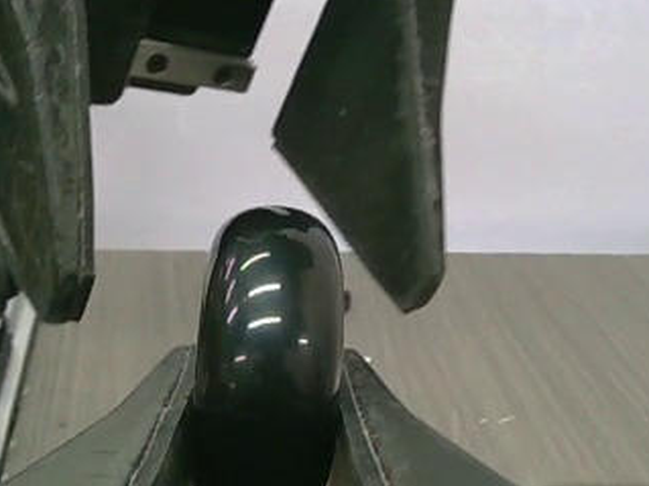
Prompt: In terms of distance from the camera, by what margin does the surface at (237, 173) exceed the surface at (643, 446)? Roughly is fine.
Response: By about 21 cm.

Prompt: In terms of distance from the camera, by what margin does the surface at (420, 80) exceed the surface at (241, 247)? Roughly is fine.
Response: By about 6 cm.

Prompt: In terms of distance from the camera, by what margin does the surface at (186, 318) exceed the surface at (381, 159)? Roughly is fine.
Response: By about 45 cm.

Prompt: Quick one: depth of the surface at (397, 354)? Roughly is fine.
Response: Around 62 cm.

